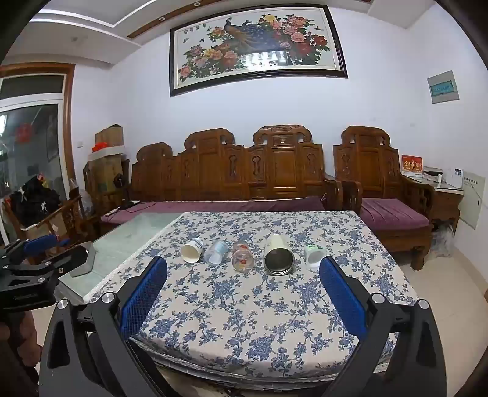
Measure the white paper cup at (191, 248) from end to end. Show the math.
Real size ≈ 6.8 cm
Endpoints: (187, 242), (198, 259)
Apparent size = √((198 − 187)² + (259 − 242)²) = 20 px
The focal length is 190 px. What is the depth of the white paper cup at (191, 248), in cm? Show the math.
Distance = focal length × real size ÷ apparent size = 190 × 6.8 ÷ 20 = 64.6 cm
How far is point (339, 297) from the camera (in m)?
0.08
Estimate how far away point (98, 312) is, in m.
0.05
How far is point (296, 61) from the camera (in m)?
1.32
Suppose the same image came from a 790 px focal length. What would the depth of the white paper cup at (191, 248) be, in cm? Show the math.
Distance = focal length × real size ÷ apparent size = 790 × 6.8 ÷ 20 = 268.6 cm
